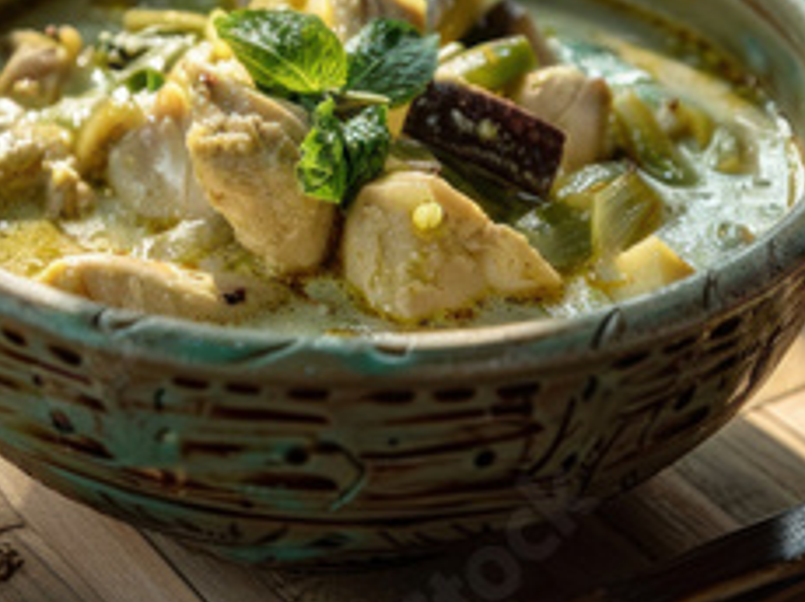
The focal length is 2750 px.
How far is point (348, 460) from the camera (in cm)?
43.2
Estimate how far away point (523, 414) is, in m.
0.430
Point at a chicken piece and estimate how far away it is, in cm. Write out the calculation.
Pixel: (162, 288)
Endpoints: (40, 274), (278, 302)
Span in the image = sqrt((278 - 40)^2 + (302 - 274)^2) = 240 px
Actual span: about 4.0 cm
Depth = focal length * actual span / span in the image = 2750 * 4.0 / 240 = 45.8 cm
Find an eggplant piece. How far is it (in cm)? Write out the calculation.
Pixel: (488, 134)
Endpoints: (414, 103), (558, 166)
Span in the image = sqrt((558 - 414)^2 + (166 - 103)^2) = 157 px
Actual span: about 2.8 cm
Depth = focal length * actual span / span in the image = 2750 * 2.8 / 157 = 49.0 cm
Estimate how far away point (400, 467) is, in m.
0.433
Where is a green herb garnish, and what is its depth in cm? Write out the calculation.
Pixel: (334, 89)
Endpoints: (236, 12), (390, 145)
Span in the image = sqrt((390 - 236)^2 + (145 - 12)^2) = 203 px
Actual span: about 3.6 cm
Depth = focal length * actual span / span in the image = 2750 * 3.6 / 203 = 48.8 cm
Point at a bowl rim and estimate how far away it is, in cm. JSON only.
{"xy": [372, 351], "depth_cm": 42.0}
